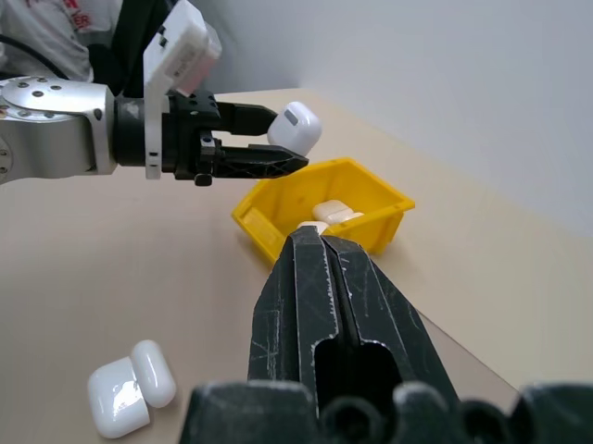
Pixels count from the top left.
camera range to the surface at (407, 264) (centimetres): 42
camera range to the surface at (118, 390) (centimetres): 24
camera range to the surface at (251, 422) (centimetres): 4
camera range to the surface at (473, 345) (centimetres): 35
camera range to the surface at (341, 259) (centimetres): 7
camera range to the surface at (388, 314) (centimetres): 6
